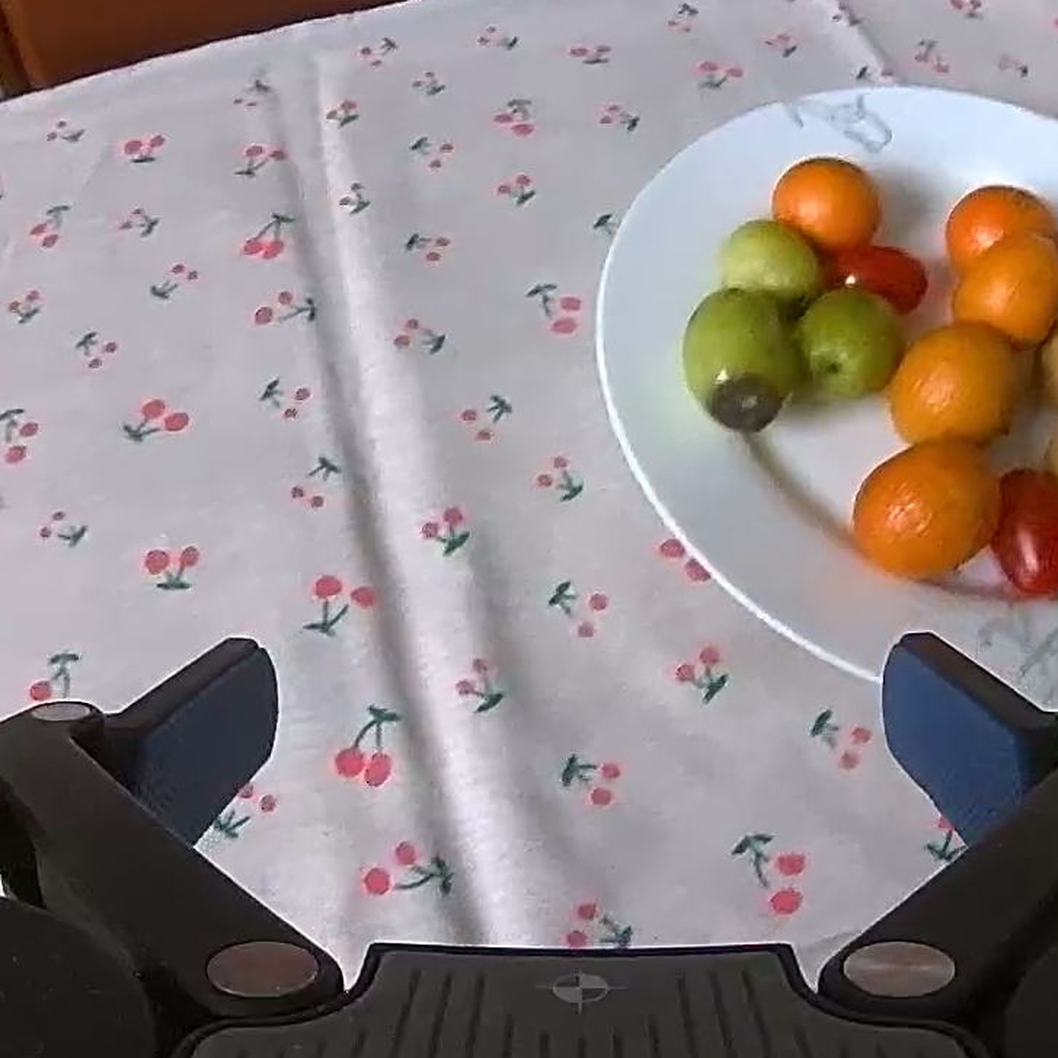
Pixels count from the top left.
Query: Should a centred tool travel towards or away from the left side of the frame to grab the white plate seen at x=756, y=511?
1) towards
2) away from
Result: 2)
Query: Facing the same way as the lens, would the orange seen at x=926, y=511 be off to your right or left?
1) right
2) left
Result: 1)
